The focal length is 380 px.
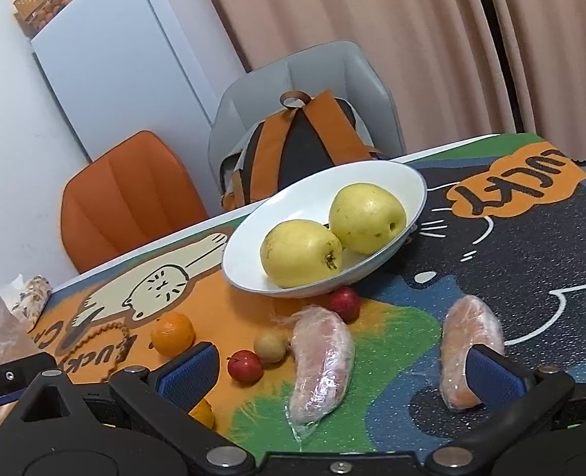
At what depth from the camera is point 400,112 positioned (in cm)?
144.8

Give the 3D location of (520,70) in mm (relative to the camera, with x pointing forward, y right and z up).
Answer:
(1226, 878, 683)

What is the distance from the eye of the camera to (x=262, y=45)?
1.399 m

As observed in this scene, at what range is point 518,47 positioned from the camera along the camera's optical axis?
3.935ft

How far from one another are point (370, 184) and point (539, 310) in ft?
0.542

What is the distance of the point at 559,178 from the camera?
1.005 feet

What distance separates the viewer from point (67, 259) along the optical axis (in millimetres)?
1070

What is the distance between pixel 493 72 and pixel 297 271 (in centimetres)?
141.2

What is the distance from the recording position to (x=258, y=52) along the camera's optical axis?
1.414m

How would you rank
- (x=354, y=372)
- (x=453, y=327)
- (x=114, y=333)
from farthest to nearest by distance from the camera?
(x=114, y=333) → (x=354, y=372) → (x=453, y=327)

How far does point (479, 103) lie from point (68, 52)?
5.061 ft

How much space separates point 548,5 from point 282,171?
51.21 inches

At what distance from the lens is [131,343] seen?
40.4 centimetres

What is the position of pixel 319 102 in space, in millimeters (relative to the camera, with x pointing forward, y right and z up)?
(766, 50, 282)

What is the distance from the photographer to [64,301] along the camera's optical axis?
0.638 meters

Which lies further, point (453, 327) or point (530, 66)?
point (530, 66)

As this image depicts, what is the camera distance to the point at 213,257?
0.485 meters

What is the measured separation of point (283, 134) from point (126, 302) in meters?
0.478

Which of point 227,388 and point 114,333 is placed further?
point 114,333

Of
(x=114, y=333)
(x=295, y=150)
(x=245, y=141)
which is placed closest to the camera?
(x=114, y=333)

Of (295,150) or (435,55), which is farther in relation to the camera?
(435,55)

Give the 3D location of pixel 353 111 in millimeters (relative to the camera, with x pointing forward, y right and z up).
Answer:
(750, 118, 260)

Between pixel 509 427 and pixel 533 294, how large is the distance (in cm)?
20.4
